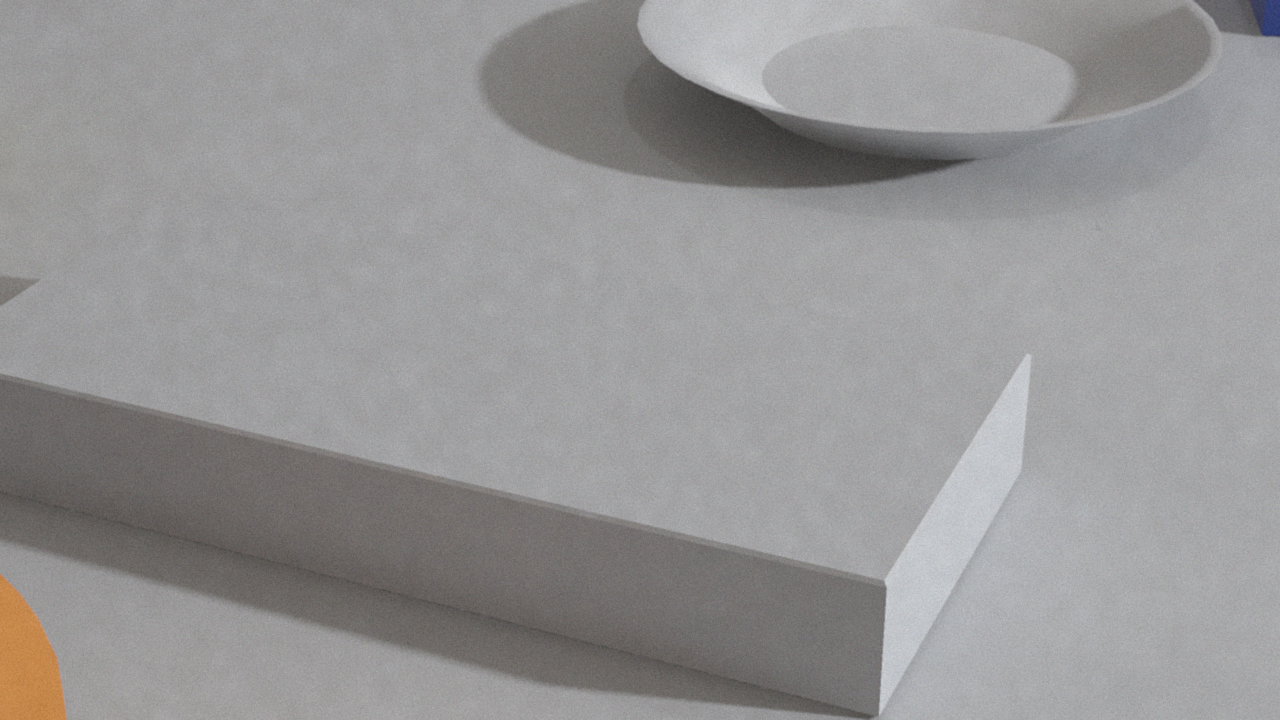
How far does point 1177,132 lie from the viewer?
0.661 meters

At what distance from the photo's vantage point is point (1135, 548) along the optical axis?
0.466 meters

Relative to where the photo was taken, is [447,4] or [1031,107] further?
[447,4]

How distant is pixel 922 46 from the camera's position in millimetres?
712

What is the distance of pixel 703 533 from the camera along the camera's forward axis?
416 millimetres

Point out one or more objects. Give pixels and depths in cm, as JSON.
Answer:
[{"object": "plate", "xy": [936, 66], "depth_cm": 69.6}]

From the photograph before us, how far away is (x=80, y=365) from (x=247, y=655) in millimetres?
78

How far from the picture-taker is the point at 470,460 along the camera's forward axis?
439mm

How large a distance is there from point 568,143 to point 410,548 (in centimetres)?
23.2

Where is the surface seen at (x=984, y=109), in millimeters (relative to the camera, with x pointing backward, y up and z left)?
(-666, 72, -99)

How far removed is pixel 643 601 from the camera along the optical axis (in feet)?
1.397

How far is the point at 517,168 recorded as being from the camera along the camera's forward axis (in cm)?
63.7

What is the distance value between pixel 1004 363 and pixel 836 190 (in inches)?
6.25

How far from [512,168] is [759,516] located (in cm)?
23.7

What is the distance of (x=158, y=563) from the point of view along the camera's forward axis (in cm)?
46.1

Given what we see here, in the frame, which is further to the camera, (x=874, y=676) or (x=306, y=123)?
(x=306, y=123)

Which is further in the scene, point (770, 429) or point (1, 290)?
point (1, 290)

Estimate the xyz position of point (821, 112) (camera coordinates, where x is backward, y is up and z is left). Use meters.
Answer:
(-0.663, 0.071, -0.052)
